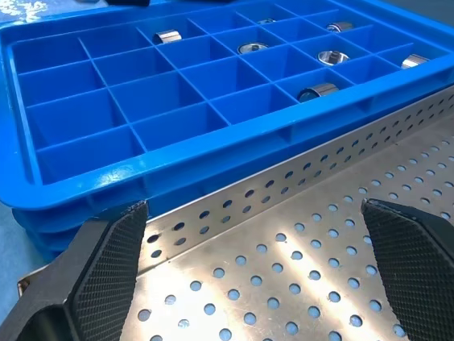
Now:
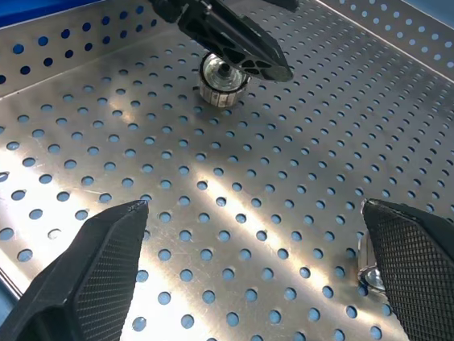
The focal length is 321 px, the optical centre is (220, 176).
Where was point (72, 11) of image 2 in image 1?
[238, 183]
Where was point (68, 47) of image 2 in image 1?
[225, 214]
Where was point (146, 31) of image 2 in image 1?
[309, 182]
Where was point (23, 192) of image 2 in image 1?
out of view
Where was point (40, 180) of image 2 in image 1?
out of view
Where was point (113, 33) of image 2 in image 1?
[273, 192]
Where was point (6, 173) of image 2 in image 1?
out of view
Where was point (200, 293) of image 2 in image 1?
out of view
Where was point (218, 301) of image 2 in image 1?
out of view
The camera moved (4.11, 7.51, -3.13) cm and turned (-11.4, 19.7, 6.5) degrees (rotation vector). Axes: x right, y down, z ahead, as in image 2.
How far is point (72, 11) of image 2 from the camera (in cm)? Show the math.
Match in image 1: (238, 183)
Lens distortion: small
Without the rotation = (238, 183) rotated by (11.4, -19.7, -6.5) degrees = (121, 121)
Parallax in y = 121 − 11 = 110 px
Pixels from centre = 121 − 176 = -55 px
Depth = (focal length × move down − pixels from centre × move ahead) / parallax = (321 × 7.51 − (-55) × (-3.13)) / 110 = (2410.71 − 172.15) / 110 = 2238.56 / 110 = 20.4 cm
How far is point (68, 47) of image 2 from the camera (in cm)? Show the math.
Match in image 1: (225, 214)
Lens distortion: small
Without the rotation = (225, 214) rotated by (11.4, -19.7, -6.5) degrees = (112, 155)
Parallax in y = 155 − 47 = 108 px
Pixels from centre = 155 − 176 = -21 px
Depth = (focal length × move down − pixels from centre × move ahead) / parallax = (321 × 7.51 − (-21) × (-3.13)) / 108 = (2410.71 − 65.73) / 108 = 2344.98 / 108 = 21.7 cm
